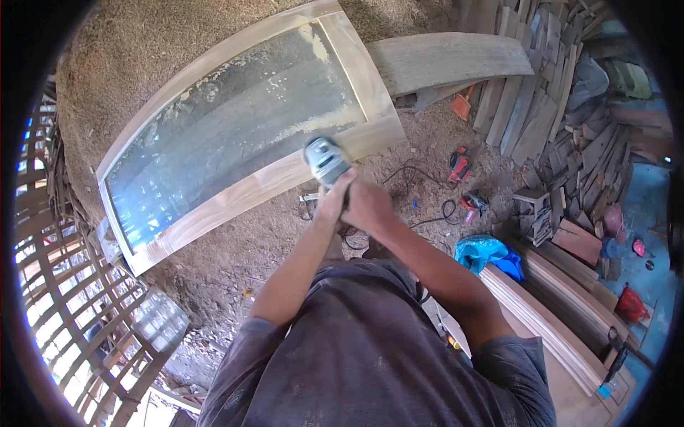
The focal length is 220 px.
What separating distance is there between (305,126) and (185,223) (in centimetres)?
45.2

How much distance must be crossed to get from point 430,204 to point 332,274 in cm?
113.0

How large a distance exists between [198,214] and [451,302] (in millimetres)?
654

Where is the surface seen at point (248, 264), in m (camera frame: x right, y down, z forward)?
(-0.692, 0.290, 1.353)

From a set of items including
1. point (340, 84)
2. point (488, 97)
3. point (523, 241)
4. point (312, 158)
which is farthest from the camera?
point (523, 241)

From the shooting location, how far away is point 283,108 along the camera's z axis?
1.569 feet

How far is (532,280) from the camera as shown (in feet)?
3.75

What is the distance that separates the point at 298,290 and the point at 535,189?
7.074ft

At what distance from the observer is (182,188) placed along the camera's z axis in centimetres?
51.3

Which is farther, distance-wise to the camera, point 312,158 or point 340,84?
point 340,84

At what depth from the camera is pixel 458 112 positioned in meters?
1.19

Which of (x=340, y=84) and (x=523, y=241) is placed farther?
(x=523, y=241)

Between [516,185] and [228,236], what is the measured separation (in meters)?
2.29

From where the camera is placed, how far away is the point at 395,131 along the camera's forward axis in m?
0.50

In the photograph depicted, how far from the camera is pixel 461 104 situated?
1163mm

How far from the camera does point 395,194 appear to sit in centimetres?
138.3

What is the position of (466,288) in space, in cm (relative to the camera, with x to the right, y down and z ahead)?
(19.1, 10.9, 31.2)

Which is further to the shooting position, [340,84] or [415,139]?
[415,139]

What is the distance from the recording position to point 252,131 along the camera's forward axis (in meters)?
0.49

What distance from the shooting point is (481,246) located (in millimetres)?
1309

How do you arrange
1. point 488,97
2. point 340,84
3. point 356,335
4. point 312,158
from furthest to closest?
point 488,97 > point 340,84 > point 312,158 > point 356,335

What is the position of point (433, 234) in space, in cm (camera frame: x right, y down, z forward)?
(58.9, 9.0, 147.6)

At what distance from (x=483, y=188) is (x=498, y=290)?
800 mm
